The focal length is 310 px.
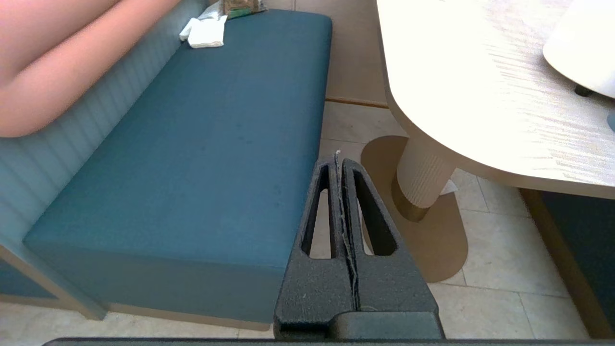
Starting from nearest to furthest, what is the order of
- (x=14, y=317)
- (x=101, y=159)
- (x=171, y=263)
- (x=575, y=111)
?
(x=575, y=111)
(x=171, y=263)
(x=101, y=159)
(x=14, y=317)

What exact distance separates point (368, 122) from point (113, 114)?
3.841 feet

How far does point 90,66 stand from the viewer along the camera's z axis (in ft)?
1.768

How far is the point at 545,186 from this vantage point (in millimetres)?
335

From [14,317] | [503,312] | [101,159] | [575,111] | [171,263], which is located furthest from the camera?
[503,312]

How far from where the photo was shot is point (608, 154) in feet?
1.212

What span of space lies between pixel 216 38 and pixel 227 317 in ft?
2.823

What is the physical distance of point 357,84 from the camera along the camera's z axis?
159.3cm

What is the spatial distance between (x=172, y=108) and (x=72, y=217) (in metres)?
0.351

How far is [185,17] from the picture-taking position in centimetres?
105.0

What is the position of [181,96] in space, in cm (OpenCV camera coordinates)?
(-32.8, -21.9, 81.9)

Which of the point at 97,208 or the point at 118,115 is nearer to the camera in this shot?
the point at 97,208

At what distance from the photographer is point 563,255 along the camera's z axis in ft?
3.469

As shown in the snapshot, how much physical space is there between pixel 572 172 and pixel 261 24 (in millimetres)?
1101

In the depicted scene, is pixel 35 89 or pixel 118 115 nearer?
pixel 35 89

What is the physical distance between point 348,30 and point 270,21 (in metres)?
0.397

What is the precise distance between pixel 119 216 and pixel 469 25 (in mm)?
750

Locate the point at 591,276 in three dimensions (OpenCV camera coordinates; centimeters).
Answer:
(87.4, 29.5, 94.6)

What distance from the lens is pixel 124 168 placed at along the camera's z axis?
0.632m

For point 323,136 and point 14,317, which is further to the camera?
point 323,136

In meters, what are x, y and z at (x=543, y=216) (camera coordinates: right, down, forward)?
(0.901, 0.139, 1.172)

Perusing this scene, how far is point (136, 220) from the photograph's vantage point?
549 millimetres

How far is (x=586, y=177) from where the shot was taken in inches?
13.23
